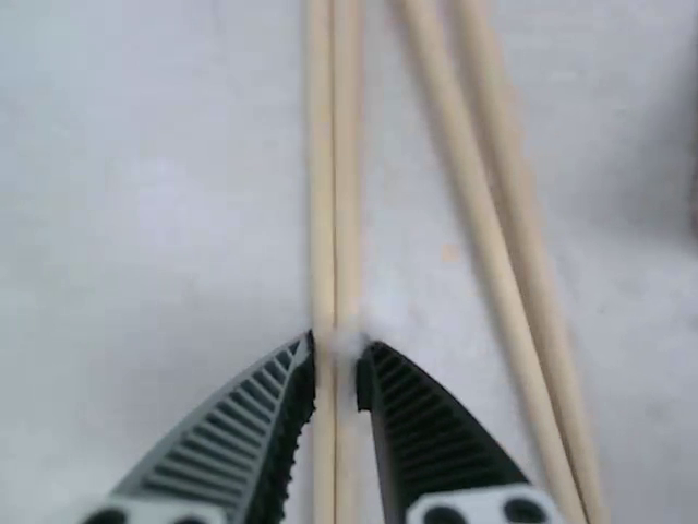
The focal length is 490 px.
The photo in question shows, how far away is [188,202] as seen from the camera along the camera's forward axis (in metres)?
0.13

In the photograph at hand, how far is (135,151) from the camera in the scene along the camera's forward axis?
0.399 feet

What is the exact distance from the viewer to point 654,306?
134 millimetres

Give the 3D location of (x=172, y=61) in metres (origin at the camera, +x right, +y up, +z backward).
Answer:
(-0.042, 0.048, -0.118)

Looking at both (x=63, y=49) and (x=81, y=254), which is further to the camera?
(x=81, y=254)

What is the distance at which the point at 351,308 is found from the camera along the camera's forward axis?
0.437 feet

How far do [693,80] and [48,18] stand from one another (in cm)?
14.9

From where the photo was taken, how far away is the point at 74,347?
5.66 inches

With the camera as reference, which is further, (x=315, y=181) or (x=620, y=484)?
(x=620, y=484)

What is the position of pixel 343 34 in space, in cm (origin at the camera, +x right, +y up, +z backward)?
(-0.2, 5.3, -11.5)

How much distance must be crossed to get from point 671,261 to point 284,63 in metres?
0.11

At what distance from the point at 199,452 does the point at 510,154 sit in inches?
3.81

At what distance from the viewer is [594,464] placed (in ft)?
0.48

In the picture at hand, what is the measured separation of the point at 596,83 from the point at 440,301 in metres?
0.07

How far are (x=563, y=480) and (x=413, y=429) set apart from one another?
0.07 m

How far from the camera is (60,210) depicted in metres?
0.13

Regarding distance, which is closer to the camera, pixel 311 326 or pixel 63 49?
pixel 63 49

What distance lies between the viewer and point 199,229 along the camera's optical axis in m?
0.14

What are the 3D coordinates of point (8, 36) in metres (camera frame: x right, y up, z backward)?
(-0.073, 0.049, -0.105)

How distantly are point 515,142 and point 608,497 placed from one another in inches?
4.46

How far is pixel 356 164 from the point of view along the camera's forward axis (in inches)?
4.88
